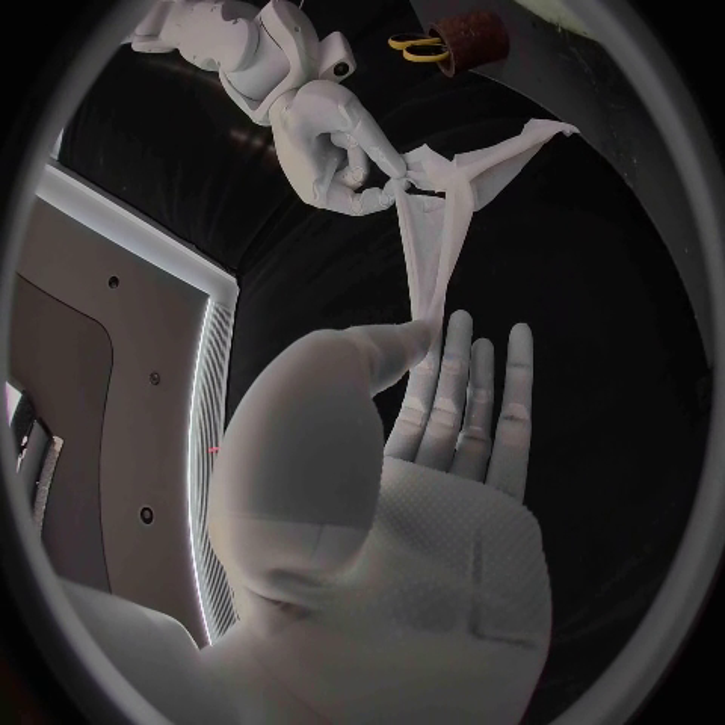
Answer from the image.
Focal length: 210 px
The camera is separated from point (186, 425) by 36.9 inches.
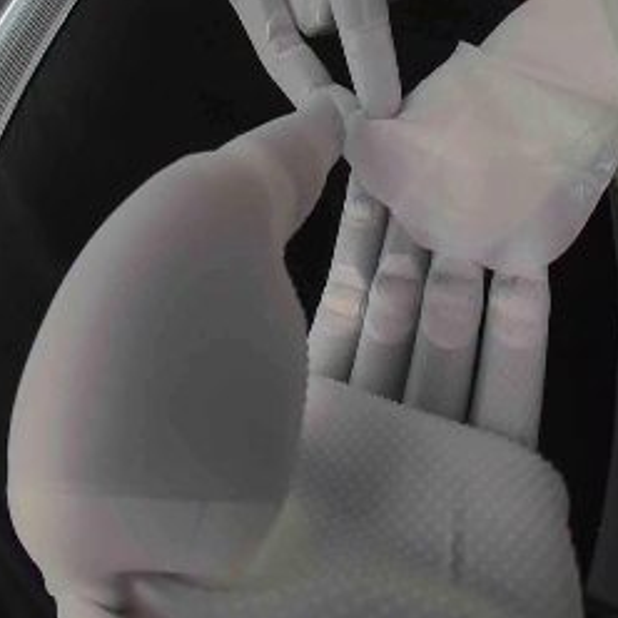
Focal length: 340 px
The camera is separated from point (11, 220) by 31.1 inches.
